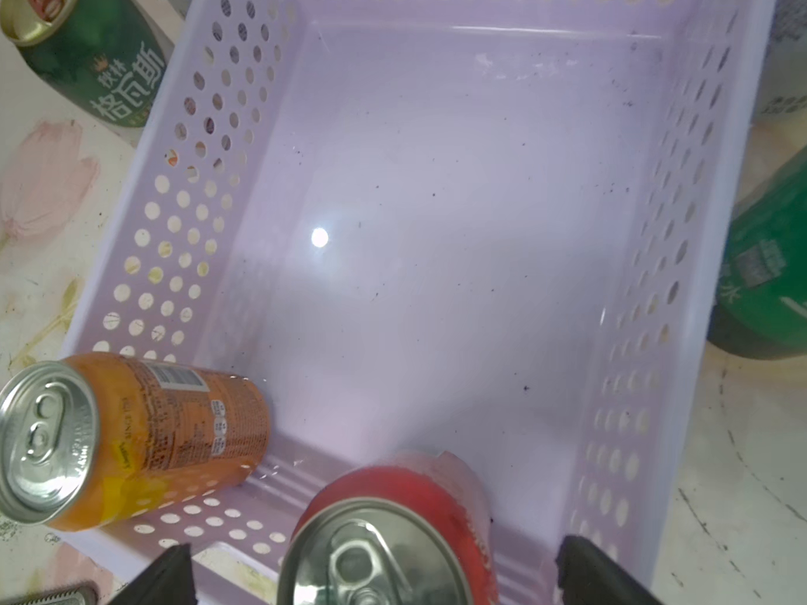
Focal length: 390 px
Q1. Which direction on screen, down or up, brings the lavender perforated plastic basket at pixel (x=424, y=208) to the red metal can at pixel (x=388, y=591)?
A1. down

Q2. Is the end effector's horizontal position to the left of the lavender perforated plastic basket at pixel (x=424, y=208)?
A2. Yes.

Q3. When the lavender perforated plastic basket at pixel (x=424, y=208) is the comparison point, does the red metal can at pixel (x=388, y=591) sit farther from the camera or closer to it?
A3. closer

